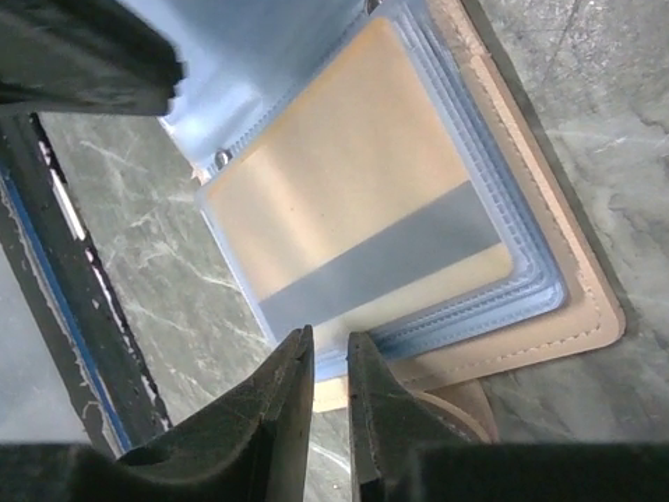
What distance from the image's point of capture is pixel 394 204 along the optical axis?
13.6 centimetres

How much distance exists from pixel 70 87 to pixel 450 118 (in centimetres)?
7.6

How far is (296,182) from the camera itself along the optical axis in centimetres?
15.8

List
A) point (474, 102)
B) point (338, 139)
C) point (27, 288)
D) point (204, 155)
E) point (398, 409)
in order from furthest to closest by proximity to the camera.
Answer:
point (27, 288)
point (204, 155)
point (338, 139)
point (474, 102)
point (398, 409)

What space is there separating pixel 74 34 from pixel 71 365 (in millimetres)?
277

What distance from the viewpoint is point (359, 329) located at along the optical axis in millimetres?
158

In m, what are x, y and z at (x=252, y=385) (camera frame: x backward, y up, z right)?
(-0.103, -0.023, -0.014)

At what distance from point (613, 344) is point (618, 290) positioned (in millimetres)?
11

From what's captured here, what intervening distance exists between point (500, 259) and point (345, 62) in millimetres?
54

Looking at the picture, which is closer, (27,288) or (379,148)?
(379,148)

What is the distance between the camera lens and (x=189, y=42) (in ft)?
0.552

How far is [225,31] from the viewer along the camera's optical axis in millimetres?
157

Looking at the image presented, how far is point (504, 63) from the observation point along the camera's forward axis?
4.36 inches

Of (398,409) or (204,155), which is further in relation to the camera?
(204,155)

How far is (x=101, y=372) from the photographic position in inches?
12.85

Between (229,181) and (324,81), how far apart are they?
0.051 m

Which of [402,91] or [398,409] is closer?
[398,409]

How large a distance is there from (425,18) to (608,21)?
0.115ft

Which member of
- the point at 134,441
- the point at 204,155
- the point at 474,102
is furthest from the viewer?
the point at 134,441

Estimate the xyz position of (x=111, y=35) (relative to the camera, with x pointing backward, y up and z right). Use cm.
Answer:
(-11.6, 4.0, -4.2)

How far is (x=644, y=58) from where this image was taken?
94mm

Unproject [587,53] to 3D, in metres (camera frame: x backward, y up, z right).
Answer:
(-0.100, 0.033, 0.042)

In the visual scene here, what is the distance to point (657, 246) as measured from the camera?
101mm
